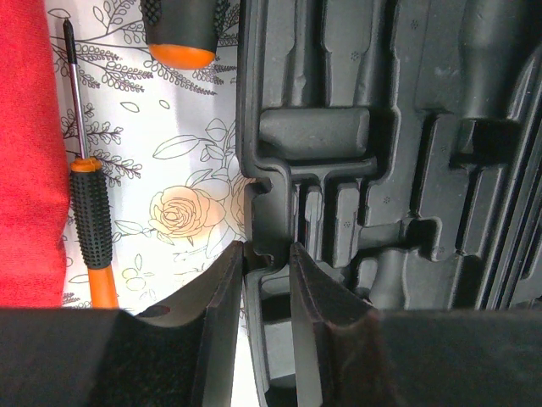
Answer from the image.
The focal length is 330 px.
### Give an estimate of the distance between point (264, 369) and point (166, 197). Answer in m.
~0.100 m

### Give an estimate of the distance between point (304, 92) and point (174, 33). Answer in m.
~0.054 m

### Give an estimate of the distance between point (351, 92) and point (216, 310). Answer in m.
~0.102 m

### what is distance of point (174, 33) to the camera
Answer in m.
About 0.101 m from the camera.

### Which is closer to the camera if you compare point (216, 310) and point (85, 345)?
Point (85, 345) is nearer.

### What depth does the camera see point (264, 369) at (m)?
Looks like 0.169 m.

